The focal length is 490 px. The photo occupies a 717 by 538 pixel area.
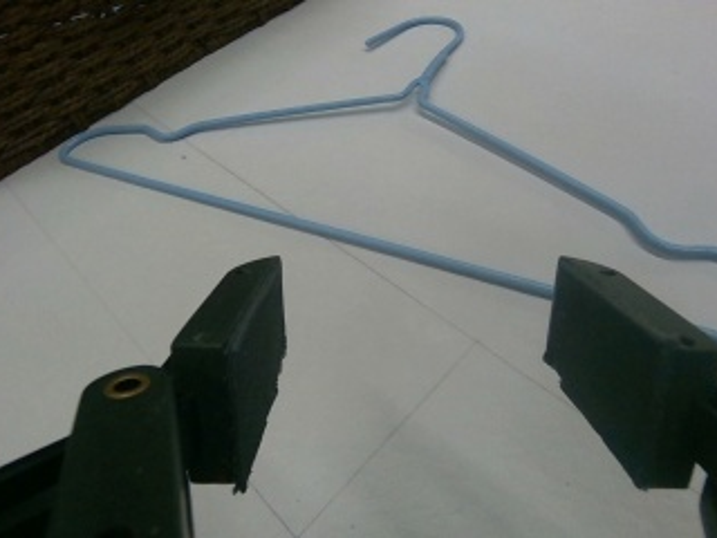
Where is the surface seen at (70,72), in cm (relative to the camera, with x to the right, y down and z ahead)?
(-17.5, -12.0, 30.0)

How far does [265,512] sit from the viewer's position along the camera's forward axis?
0.529 feet

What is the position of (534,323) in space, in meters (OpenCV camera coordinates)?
(0.068, 0.021, 0.185)

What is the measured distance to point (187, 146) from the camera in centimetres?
29.2

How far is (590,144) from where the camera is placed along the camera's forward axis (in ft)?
0.779

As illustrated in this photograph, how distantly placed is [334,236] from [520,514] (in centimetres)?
13.5

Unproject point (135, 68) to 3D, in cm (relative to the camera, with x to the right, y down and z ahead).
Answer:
(-14.7, -13.2, 32.4)

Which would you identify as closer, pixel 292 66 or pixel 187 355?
pixel 187 355

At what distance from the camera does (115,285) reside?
0.234 metres

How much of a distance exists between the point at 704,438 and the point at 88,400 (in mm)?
86

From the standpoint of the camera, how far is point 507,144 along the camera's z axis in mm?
244

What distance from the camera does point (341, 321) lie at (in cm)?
20.1

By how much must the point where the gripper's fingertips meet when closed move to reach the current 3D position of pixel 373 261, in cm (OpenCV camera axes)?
(-0.6, -1.0, 10.5)

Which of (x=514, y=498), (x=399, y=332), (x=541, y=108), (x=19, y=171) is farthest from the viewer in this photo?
(x=19, y=171)

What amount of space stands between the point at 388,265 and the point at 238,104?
0.167m

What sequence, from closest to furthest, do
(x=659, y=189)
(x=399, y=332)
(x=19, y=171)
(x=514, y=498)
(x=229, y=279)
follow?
(x=229, y=279) → (x=514, y=498) → (x=399, y=332) → (x=659, y=189) → (x=19, y=171)

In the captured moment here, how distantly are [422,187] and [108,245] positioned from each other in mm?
162

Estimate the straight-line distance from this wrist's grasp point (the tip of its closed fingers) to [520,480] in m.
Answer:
0.083

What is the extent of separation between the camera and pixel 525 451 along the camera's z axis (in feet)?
0.518

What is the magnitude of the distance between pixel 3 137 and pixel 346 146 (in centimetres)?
20.5

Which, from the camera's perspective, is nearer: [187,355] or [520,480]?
[187,355]

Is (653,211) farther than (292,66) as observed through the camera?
No

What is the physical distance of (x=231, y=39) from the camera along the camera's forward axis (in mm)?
360

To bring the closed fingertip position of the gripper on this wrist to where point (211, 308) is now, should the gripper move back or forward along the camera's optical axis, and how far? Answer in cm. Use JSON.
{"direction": "back", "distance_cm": 3.0}

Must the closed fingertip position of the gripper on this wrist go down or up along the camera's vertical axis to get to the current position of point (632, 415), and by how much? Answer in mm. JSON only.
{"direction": "down", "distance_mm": 17}

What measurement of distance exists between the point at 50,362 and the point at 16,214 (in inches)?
4.50

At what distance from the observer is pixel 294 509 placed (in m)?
0.160
